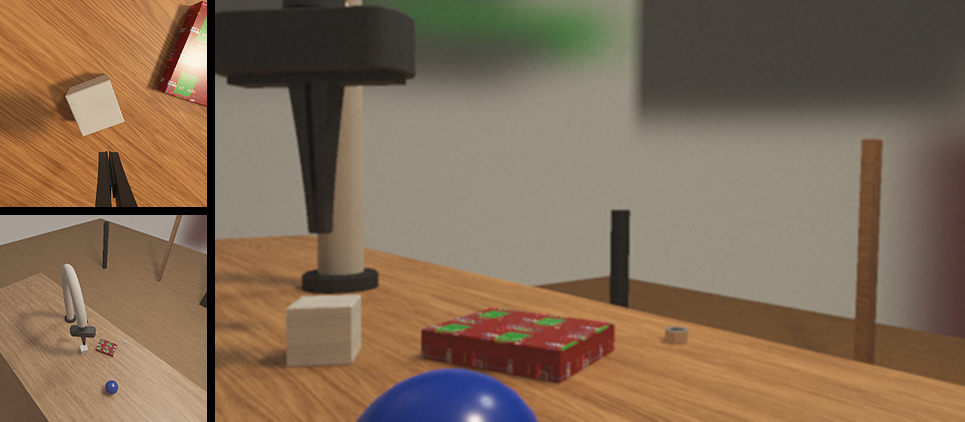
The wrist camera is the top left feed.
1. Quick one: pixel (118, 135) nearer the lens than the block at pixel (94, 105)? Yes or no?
No.
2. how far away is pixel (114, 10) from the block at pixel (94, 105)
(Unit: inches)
Roughly 4.1 in in a straight line.
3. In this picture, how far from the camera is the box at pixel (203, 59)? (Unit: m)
Approximately 0.200 m.
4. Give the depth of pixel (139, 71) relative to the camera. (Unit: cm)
I'd estimate 22.3 cm.
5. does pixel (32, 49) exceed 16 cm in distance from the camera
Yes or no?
Yes.
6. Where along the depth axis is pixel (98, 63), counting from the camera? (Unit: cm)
21.8 cm or so.
